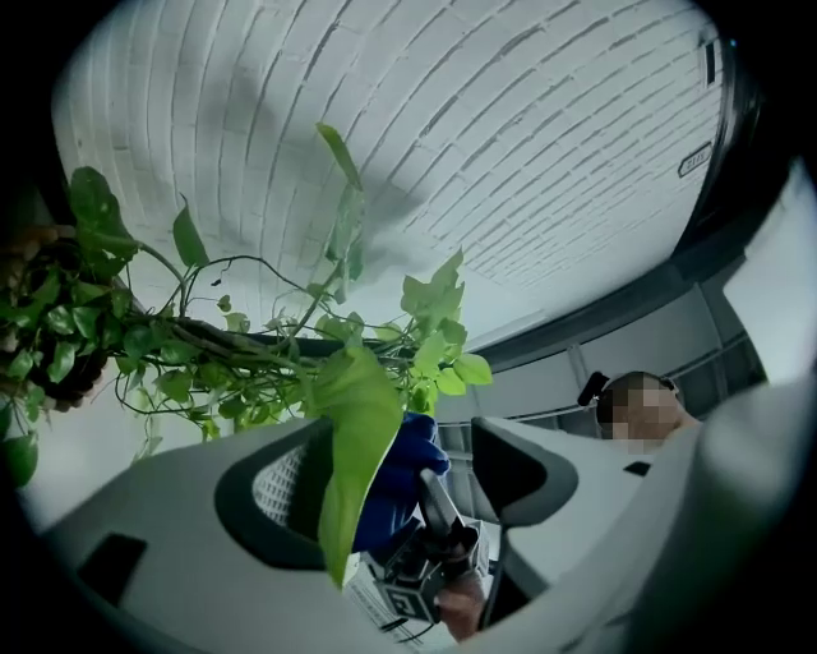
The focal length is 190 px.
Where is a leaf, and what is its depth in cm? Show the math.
Location: (472, 368)
Edge pixels: (455, 368), (489, 368)
Size in pixels = 489 − 455 = 34 px
True size ≈ 13.0 cm
Distance from the camera = focal length × true size / size in pixels = 190 × 13.0 / 34 = 72.6 cm
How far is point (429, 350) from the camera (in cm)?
51.2
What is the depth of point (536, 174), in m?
0.41
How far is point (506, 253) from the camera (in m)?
0.74
